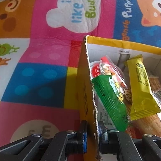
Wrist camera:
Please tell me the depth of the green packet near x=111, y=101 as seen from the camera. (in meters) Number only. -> 0.153
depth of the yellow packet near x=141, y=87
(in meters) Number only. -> 0.180
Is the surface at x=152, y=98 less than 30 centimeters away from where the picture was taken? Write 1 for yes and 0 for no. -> 1
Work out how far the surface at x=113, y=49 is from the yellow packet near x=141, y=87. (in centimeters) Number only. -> 8.8
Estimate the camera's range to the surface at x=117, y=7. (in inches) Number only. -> 13.8
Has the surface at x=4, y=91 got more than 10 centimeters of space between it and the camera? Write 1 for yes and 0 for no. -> 1
